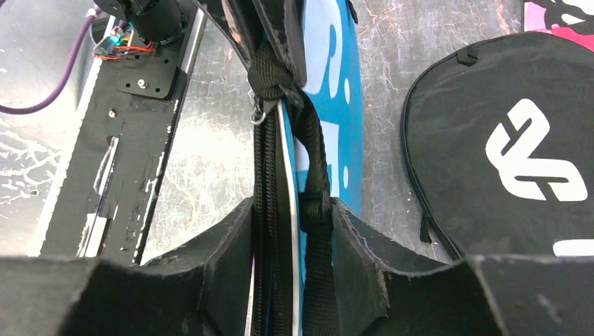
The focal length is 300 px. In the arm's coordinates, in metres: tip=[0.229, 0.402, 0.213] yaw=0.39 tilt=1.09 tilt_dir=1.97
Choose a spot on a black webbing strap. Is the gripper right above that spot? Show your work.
Black webbing strap: pixel (269, 75)
Spot straight below the gripper: (292, 203)
Error right in the image ≈ -0.008 m
Error up in the image ≈ 0.047 m
Image right, in the arm's axes = (cos(yaw), sin(yaw)) = (cos(0.39), sin(0.39)) = (0.925, 0.380)
Image up, in the arm's axes = (-sin(yaw), cos(yaw)) = (-0.380, 0.925)
Move = error right · image right + error up · image up = -0.008 · (0.925, 0.380) + 0.047 · (-0.380, 0.925) = (-0.025, 0.040) m
New position = tip + move = (0.229, 0.402) + (-0.025, 0.040) = (0.204, 0.442) m
Distance to move = √((-0.025)² + 0.040²) = 0.047 m
Lined up (within 0.02 m)? 0.047 ≥ 0.02, so no
